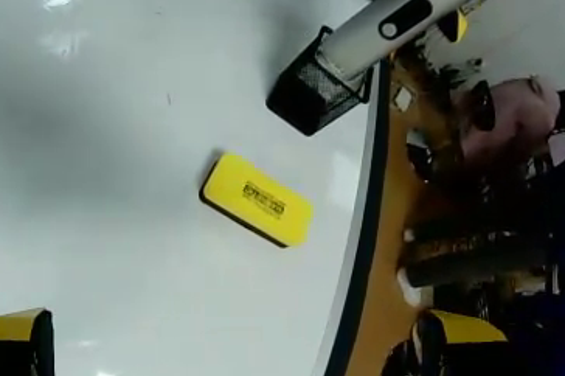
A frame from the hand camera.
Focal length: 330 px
Q1. Report the longest visible dimension of the eraser. In cm, please. Roughly is fine.
A1. 11

